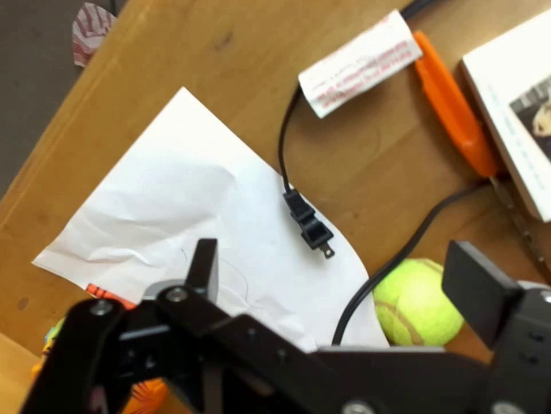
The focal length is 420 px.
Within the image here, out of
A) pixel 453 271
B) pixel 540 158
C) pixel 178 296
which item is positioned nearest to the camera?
pixel 178 296

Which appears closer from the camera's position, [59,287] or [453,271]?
[453,271]

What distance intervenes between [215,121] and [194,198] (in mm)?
60

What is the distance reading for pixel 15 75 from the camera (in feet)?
3.596

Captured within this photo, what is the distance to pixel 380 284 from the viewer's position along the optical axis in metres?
0.317

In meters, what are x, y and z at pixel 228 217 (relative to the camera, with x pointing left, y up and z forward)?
(0.036, -0.008, 0.320)

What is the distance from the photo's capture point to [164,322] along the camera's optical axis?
10.7 cm

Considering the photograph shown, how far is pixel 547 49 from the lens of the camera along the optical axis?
237mm

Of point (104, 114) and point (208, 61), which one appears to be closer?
point (208, 61)

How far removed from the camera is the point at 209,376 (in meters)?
0.095

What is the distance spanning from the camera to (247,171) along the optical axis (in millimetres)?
302

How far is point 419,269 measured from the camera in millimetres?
304

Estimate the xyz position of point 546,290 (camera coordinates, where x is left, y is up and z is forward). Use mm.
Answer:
(-75, -23, 122)

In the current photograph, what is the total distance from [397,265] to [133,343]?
9.71 inches

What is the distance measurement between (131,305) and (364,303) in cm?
20.5

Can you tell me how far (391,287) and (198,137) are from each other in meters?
0.173

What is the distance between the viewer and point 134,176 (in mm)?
302

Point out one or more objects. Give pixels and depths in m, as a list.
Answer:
- orange-handled spatula (454, 103): 0.259 m
- tennis ball (416, 301): 0.292 m
